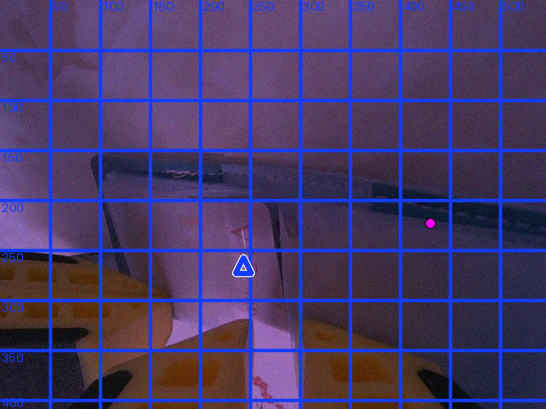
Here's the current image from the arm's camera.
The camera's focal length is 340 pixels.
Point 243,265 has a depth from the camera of 4 inches.
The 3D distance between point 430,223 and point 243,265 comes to 2 inches.
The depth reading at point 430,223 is 3 inches.
